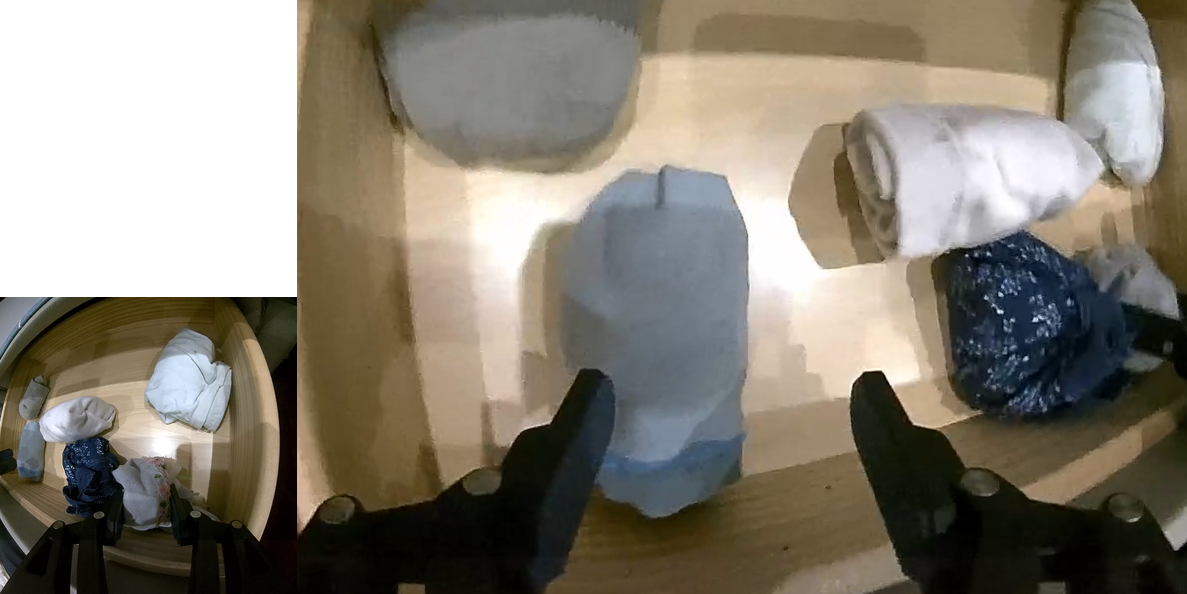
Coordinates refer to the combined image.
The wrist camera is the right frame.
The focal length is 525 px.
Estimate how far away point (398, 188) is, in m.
0.152
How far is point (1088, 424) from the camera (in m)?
0.159
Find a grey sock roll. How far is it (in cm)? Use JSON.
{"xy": [518, 61], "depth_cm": 13.6}
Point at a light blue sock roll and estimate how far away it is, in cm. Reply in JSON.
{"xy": [662, 315], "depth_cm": 13.9}
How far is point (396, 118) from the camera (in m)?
0.149
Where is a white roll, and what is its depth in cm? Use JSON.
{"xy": [967, 179], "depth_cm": 15.2}
